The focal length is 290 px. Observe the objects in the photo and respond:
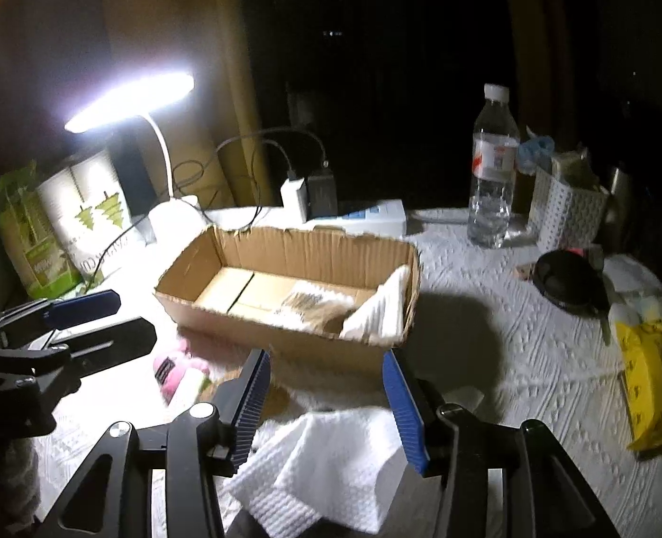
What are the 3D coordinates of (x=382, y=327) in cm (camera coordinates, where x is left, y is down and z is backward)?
(-3.9, 4.5, -21.9)

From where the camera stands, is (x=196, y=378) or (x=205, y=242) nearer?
(x=196, y=378)

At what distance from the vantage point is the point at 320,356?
23.2 cm

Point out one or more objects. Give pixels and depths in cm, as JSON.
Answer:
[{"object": "folded white cloth", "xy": [331, 461], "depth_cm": 13.8}]

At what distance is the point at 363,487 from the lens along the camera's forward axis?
12.9 cm

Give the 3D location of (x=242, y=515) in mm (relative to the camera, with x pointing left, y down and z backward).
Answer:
(62, 174, -144)

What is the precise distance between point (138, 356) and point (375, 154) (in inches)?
25.30

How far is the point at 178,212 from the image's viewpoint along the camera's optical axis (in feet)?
1.357

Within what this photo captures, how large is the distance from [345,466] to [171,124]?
0.611 meters

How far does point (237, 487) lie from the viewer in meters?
0.135

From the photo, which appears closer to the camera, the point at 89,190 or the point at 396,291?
the point at 396,291

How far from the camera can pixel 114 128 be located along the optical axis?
1.119ft

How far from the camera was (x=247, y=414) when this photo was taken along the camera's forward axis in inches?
3.17

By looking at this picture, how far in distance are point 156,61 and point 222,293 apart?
47.0 centimetres

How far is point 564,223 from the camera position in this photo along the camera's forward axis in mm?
301

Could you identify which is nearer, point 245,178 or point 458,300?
point 458,300

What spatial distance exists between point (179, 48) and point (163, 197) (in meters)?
0.336

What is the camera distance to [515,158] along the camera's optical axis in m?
0.290
